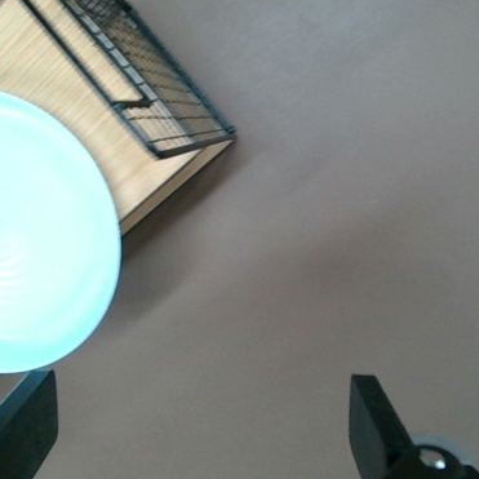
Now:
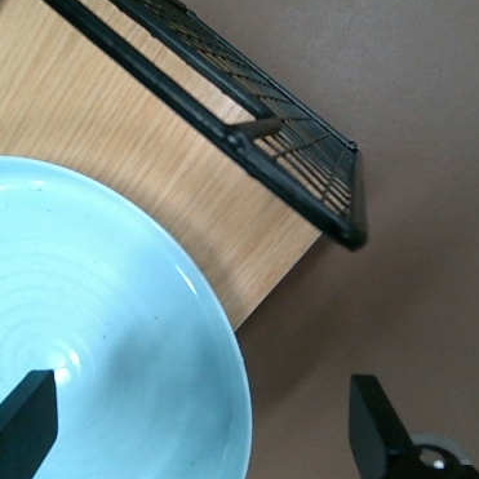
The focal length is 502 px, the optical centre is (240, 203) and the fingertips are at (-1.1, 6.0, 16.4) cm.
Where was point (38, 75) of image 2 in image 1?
[22, 45]
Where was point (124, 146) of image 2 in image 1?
[70, 99]
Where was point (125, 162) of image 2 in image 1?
[69, 108]
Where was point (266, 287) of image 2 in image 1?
[141, 196]
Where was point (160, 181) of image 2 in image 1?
[88, 124]
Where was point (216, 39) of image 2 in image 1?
[147, 35]
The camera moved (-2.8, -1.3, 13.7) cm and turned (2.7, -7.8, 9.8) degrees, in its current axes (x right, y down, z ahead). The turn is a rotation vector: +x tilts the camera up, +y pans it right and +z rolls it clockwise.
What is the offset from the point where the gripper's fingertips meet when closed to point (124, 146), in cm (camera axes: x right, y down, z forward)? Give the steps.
Match in image 1: (70, 99)
Lens distortion: small
Corrected for the turn = (70, 99) rotated by (-2.7, 7.8, -9.8) degrees = (132, 150)
Shift in x = 132 - 124 = 8 px, too small to triangulate
Estimated depth ≈ 18.9 cm
Right of the camera = (x - centre x) · depth / focal length = (124 - 240) · 18.9 / 502 = -4.4 cm
Down from the camera = (y - centre y) · depth / focal length = (146 - 203) · 18.9 / 502 = -2.1 cm
Offset = (right, down, depth) - fingertips = (-4.4, -2.1, 18.9) - (-1.1, 6.0, 16.4) = (-3.3, -8.1, 2.5) cm
Between the fingers? no
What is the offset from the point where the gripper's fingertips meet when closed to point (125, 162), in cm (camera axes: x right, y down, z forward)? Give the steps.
Match in image 1: (69, 108)
Lens distortion: small
Corrected for the turn = (69, 108) rotated by (-2.7, 7.8, -9.8) degrees = (132, 159)
Shift in x = 132 - 125 = 7 px, too small to triangulate
Estimated depth ≈ 19.0 cm
Right of the camera = (x - centre x) · depth / focal length = (125 - 240) · 19.0 / 502 = -4.4 cm
Down from the camera = (y - centre y) · depth / focal length = (162 - 203) · 19.0 / 502 = -1.6 cm
Offset = (right, down, depth) - fingertips = (-4.4, -1.6, 19.0) - (-1.1, 6.0, 16.4) = (-3.3, -7.6, 2.6) cm
Between the fingers? no
